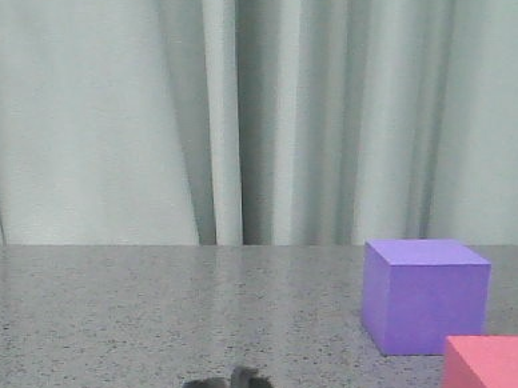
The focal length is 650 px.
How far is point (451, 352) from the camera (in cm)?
28.4
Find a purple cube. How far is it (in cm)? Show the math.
Position in the image: (425, 286)
Edges: (363, 297), (486, 297)
Size in the image = 486 − 363 = 123 px
Real size ≈ 8.0 cm
Distance from the camera = focal length × real size ÷ size in the image = 650 × 8.0 ÷ 123 = 42.3 cm
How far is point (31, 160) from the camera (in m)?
0.651
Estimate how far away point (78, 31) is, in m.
0.611
